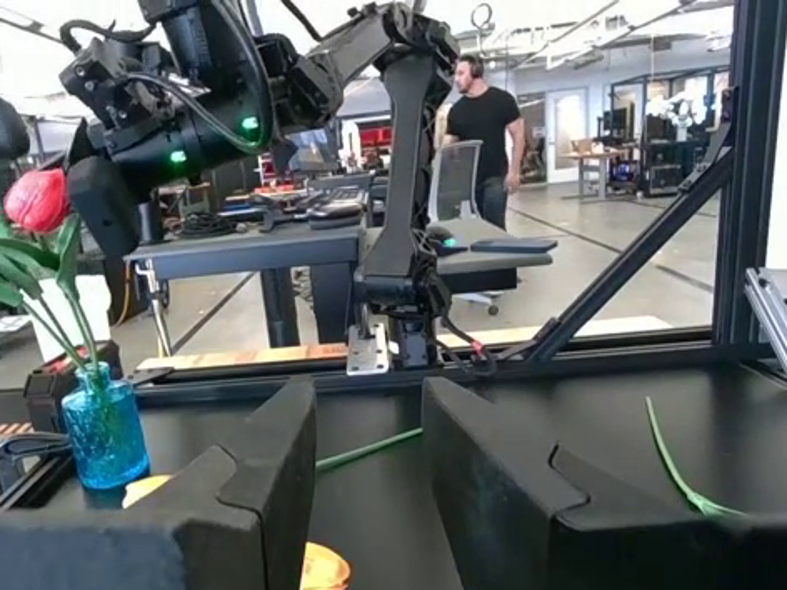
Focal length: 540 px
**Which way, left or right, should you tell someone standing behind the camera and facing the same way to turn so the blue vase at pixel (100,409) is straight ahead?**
left

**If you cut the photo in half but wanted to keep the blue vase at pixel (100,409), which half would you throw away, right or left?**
right

